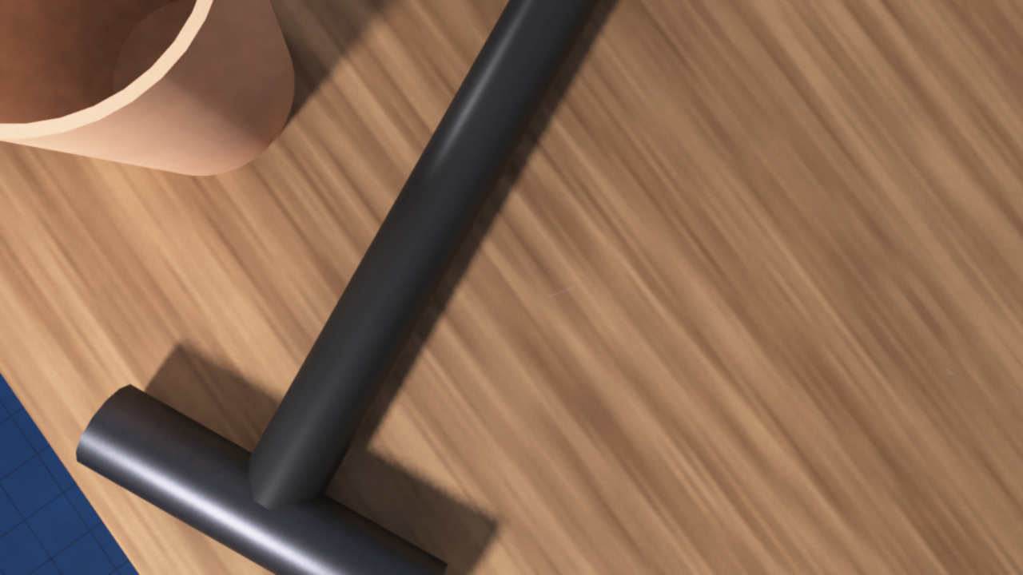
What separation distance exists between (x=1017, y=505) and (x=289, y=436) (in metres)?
0.225

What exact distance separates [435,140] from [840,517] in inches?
6.74

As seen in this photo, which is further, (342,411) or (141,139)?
(342,411)

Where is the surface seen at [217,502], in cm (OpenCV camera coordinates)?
(-8.4, 6.1, 25.3)

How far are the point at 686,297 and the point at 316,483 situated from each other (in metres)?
0.127

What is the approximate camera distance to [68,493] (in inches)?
43.93

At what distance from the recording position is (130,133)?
196mm

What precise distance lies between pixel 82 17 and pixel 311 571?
0.175 meters

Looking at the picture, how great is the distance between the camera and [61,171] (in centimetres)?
28.5

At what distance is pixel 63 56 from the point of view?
25.7cm

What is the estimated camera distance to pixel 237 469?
0.844ft

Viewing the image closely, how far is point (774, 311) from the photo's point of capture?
0.282 metres

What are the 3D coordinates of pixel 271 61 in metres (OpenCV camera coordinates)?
(-0.065, -0.062, 0.242)

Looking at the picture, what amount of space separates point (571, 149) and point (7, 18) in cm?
16.3

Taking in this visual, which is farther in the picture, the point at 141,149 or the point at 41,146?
the point at 141,149

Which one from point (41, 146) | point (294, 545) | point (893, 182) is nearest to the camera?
point (41, 146)

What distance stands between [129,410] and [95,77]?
0.103 metres

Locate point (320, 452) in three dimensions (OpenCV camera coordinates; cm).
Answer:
(-5.5, 4.8, 25.6)

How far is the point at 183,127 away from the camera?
0.695ft

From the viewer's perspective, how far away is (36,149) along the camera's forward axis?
28.6 cm

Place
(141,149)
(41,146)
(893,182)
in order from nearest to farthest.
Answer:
(41,146)
(141,149)
(893,182)

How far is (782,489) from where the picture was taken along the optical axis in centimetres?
27.9
